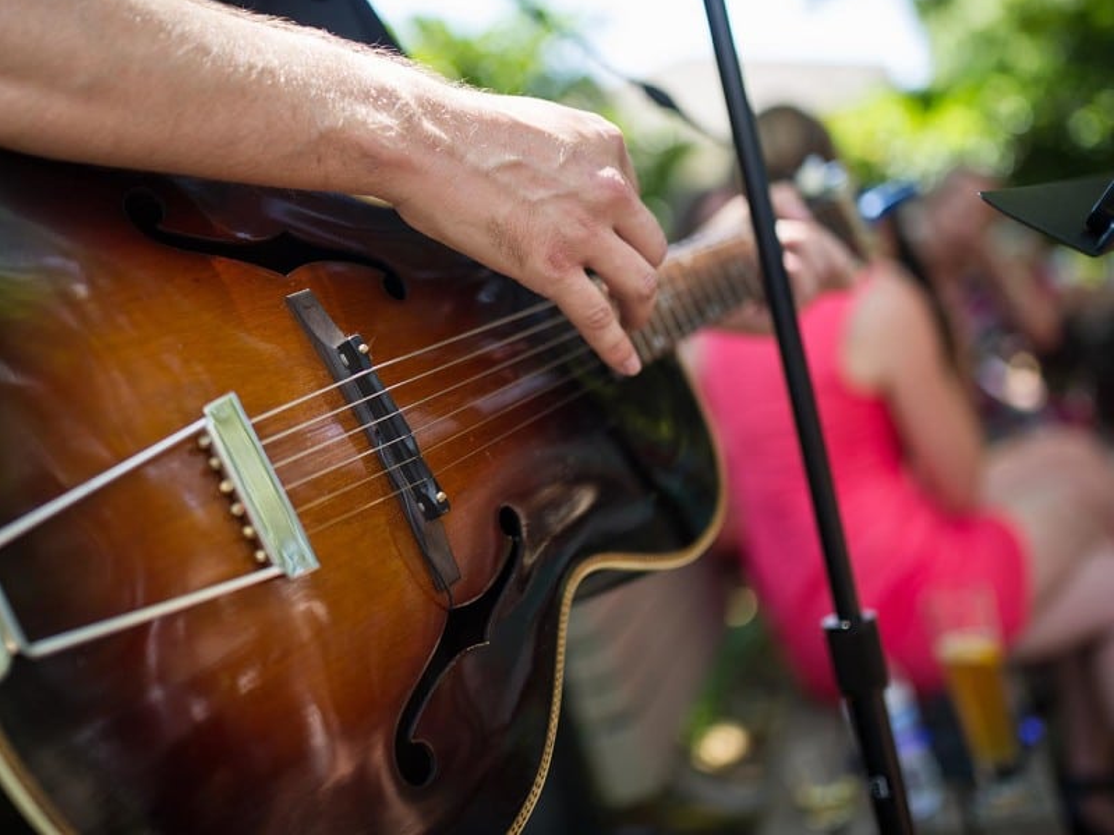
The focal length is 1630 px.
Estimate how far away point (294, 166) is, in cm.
72.2
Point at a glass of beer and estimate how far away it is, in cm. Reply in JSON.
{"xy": [976, 676], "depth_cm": 138.1}
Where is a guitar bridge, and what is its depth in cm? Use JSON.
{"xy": [382, 432], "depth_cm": 76.0}
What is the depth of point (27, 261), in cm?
66.7
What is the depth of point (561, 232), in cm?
80.0
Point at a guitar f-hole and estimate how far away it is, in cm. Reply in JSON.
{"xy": [446, 653], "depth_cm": 75.0}
